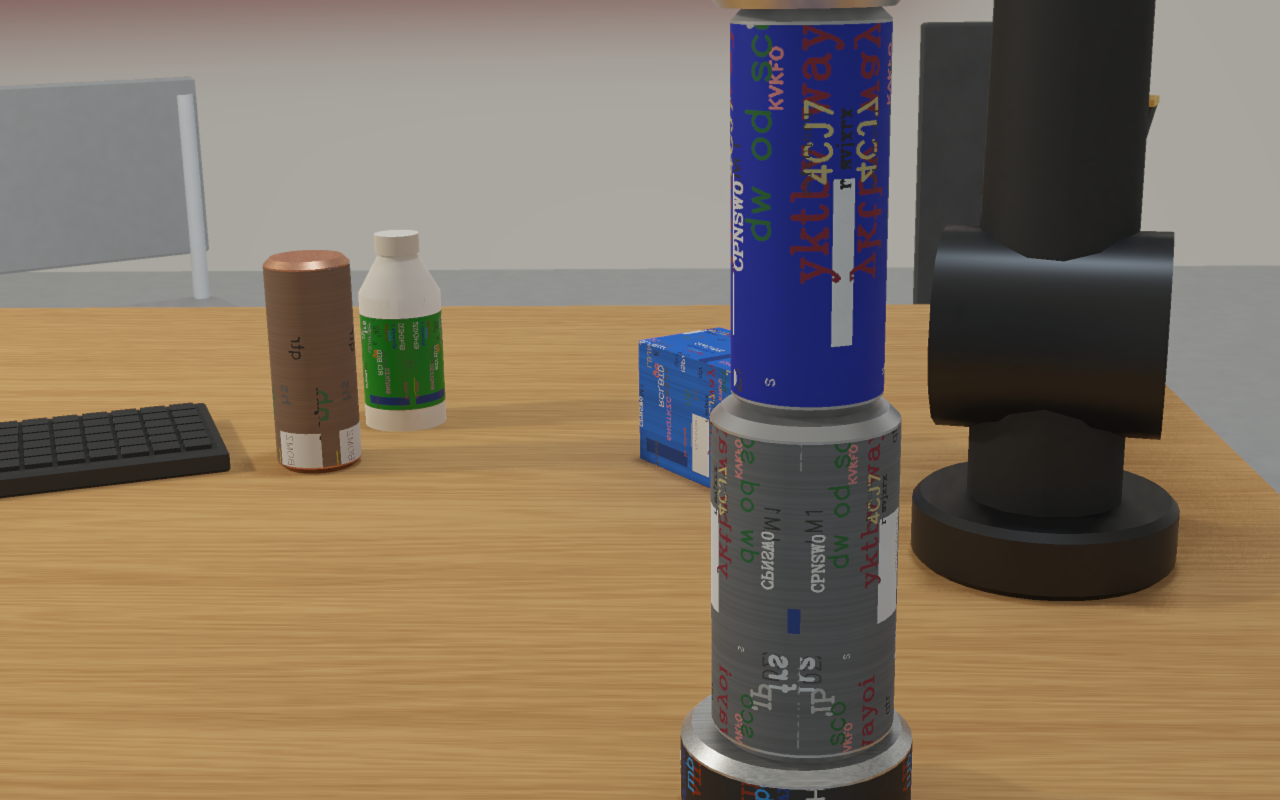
Q: Tell me if the can at (312, 360) is nearer to the camera than 230cm. (Y/N)
A: Y
Q: Give an estimate of the distance between the spot at pixel (473, 290) and the bottle at (401, 338). Measure in centimeters. Roughly is fine.
A: 429cm
Q: What distance separates the bottle at (401, 338) from the camera (centimeters)? Roughly is fine.
A: 109cm
Q: Kindly provide the distance between the can at (312, 360) and the spot at pixel (32, 407). Measure in centimeters. Roughly is fine.
A: 31cm
Q: What depth would a depth sensor at the camera report for the spot at pixel (850, 480) (centimeters)? Roughly is fine.
A: 54cm
Q: How much more remote from the camera is the spot at pixel (32, 407) than the spot at pixel (75, 670) (centimeters)? Roughly is fine.
A: 45cm
